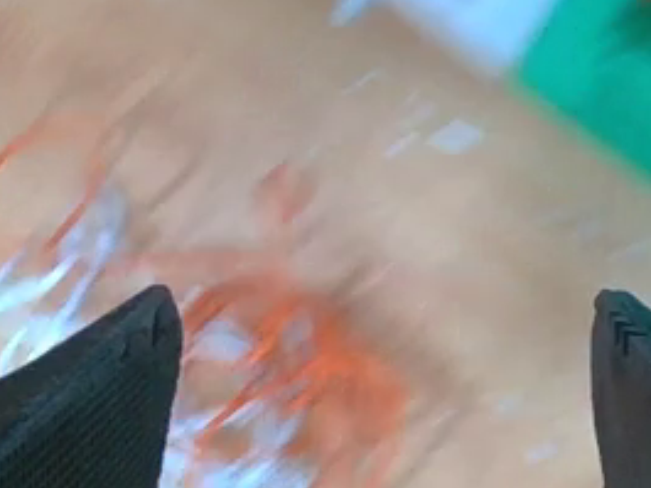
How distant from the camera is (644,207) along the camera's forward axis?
247 millimetres

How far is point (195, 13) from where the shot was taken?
26.4 cm

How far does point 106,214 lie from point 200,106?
0.037m

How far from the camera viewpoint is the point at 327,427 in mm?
267

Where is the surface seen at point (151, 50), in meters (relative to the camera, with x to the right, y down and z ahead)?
(-0.043, -0.049, 0.267)

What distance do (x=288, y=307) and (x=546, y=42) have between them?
0.099 meters

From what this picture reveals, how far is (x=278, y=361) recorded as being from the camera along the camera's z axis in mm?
267

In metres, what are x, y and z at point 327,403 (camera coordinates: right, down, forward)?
(0.001, 0.039, 0.266)

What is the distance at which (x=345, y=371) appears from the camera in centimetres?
26.4

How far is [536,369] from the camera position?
0.838 ft

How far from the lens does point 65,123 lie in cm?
27.3

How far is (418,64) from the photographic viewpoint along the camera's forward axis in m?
0.254

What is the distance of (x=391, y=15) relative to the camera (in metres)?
0.254

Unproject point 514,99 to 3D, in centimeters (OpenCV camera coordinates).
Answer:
(4.6, -3.5, 25.0)

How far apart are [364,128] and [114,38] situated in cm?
6.8
